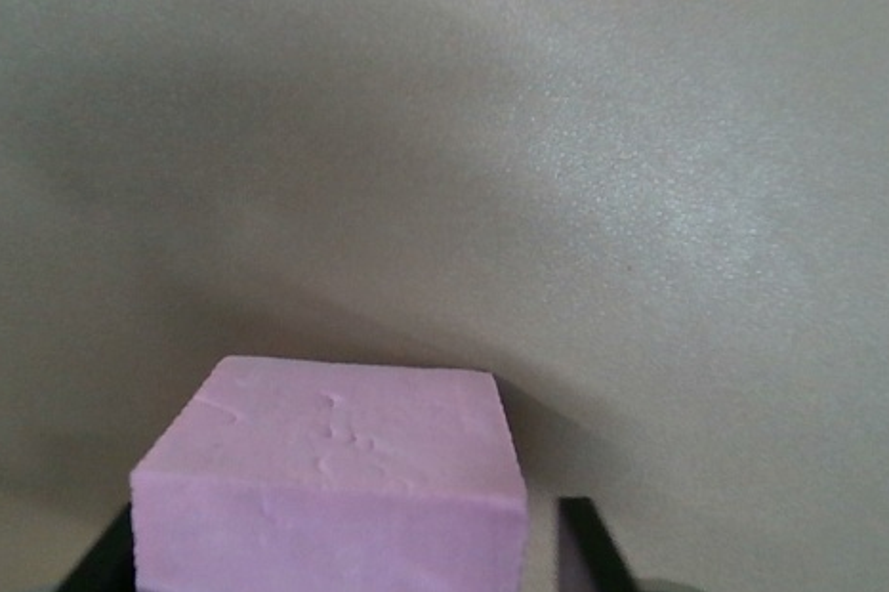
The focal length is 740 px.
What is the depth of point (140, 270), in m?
0.167
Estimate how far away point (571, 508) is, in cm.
14.3
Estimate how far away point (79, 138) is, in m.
0.162
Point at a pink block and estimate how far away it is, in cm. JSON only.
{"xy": [327, 508], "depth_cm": 11.1}
